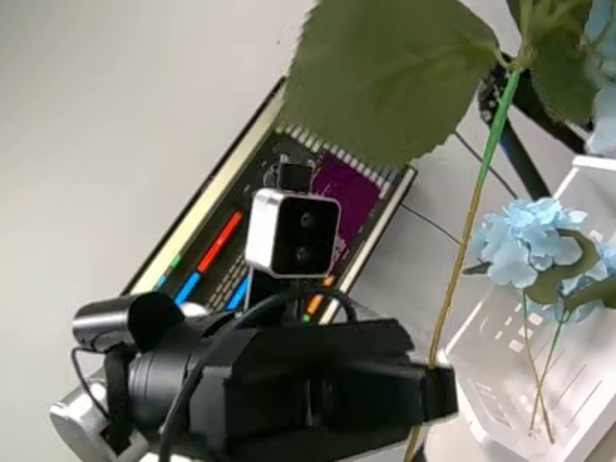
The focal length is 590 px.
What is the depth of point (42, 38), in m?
2.27
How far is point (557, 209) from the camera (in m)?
0.75
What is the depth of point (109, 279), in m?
2.47
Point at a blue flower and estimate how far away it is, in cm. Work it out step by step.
Position in the image: (525, 240)
Edges: (487, 261), (579, 211)
Apparent size = sqrt((579 - 487)**2 + (261 - 211)**2) = 105 px
Real size ~ 13.5 cm
Distance from the camera = focal length * real size / apparent size = 590 * 13.5 / 105 = 75.9 cm
